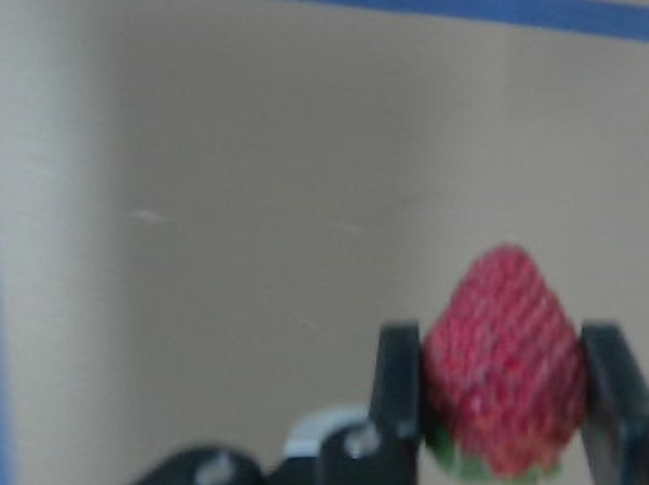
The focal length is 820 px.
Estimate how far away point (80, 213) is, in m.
0.233
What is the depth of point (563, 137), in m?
0.231
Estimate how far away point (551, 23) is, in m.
0.219
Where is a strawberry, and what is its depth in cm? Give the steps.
Position in the image: (502, 352)
Edge pixels: (504, 245), (504, 480)
Size in the image = 480 - 245 = 235 px
Actual size: about 4.2 cm
Depth = focal length * actual size / size in the image = 820 * 4.2 / 235 = 14.7 cm
